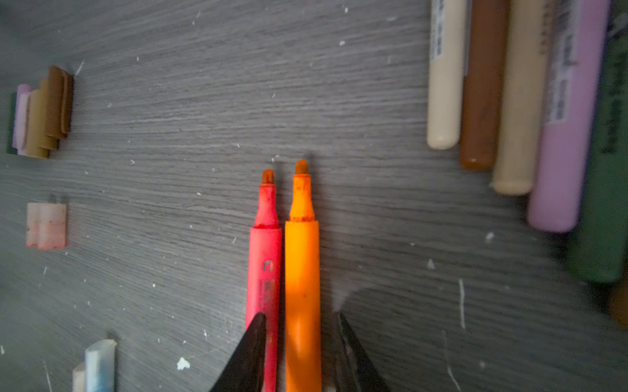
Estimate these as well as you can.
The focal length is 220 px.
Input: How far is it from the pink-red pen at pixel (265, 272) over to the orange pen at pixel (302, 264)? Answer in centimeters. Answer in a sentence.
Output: The straight-line distance between the pink-red pen at pixel (265, 272) and the orange pen at pixel (302, 264) is 1.9 centimeters.
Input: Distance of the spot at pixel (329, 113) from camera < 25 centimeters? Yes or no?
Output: yes
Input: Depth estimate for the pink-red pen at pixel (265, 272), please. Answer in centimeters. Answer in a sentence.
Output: Measured from the camera, the pink-red pen at pixel (265, 272) is 9.8 centimeters away.
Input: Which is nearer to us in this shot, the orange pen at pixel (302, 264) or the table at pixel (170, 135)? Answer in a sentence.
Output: Weighing the orange pen at pixel (302, 264) against the table at pixel (170, 135) for camera distance, the nearer is the orange pen.
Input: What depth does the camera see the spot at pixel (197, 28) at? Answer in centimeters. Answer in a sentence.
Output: The spot at pixel (197, 28) has a depth from the camera of 13.9 centimeters.
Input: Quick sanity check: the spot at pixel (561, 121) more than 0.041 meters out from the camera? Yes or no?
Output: yes
